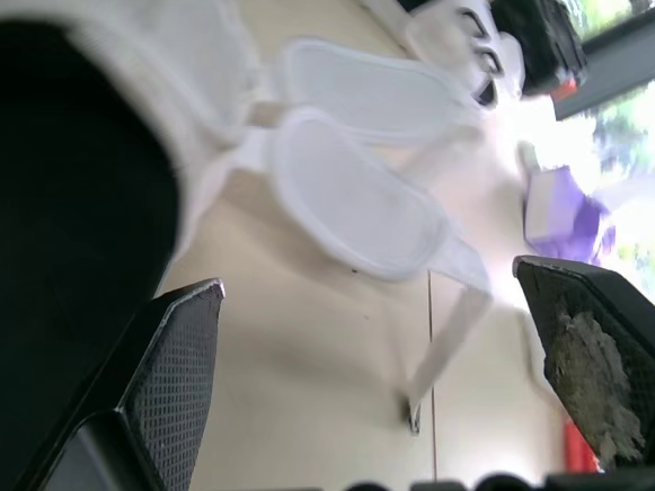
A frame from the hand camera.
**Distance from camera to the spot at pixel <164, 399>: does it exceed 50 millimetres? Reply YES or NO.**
YES

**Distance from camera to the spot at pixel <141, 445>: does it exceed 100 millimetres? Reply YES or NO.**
NO

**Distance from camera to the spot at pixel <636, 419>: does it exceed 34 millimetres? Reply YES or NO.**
YES

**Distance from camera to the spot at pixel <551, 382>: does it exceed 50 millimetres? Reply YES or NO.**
YES

